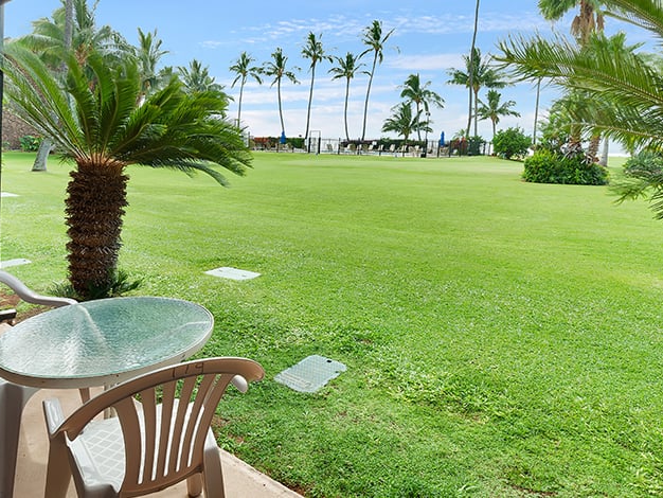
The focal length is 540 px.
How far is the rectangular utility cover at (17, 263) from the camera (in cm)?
684.8
